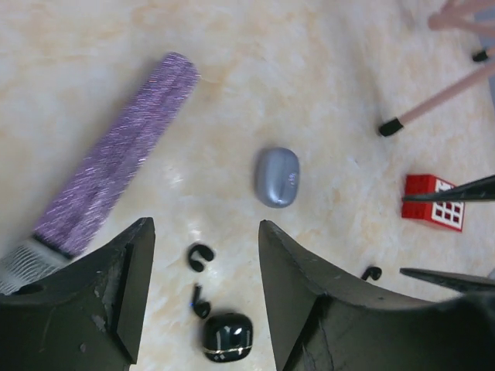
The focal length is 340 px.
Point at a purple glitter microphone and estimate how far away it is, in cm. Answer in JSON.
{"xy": [72, 219], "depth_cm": 23.5}
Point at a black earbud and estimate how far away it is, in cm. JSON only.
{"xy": [199, 249], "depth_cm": 31.9}
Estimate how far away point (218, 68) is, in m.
0.338
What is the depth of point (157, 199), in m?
0.308
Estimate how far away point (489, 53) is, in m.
0.543
